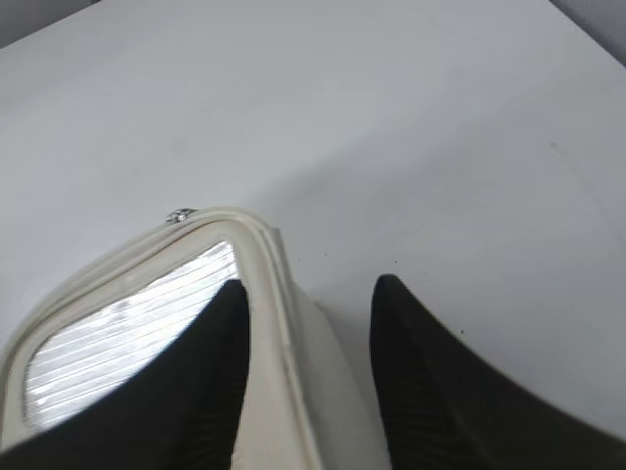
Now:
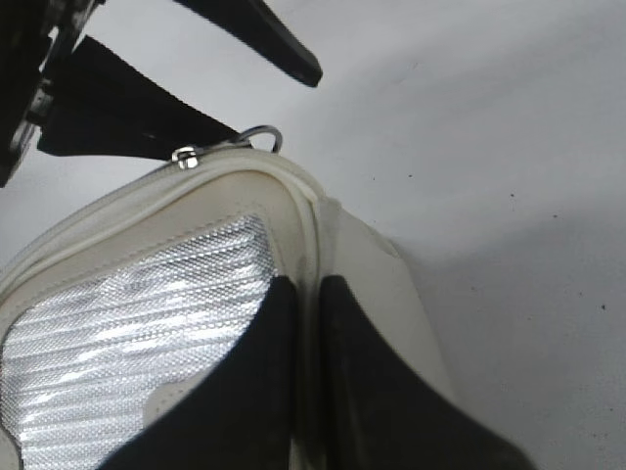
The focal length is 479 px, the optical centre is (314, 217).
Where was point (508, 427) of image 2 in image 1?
hidden
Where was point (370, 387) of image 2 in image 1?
on the gripper
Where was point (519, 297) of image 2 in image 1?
hidden
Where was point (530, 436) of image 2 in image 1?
hidden
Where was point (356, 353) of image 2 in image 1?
on the gripper
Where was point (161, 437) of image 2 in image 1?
on the gripper
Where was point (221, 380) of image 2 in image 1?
on the gripper
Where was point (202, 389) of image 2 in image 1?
on the gripper
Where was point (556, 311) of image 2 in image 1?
hidden
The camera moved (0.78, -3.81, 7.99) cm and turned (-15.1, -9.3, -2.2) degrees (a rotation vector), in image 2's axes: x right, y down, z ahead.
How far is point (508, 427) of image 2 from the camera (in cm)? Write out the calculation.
Same point in image 1: hidden, so can't triangulate
Depth ≈ 21.0 cm
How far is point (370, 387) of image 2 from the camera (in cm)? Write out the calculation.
Same point in image 1: it moves with the camera, so can't triangulate
Depth ≈ 7.3 cm
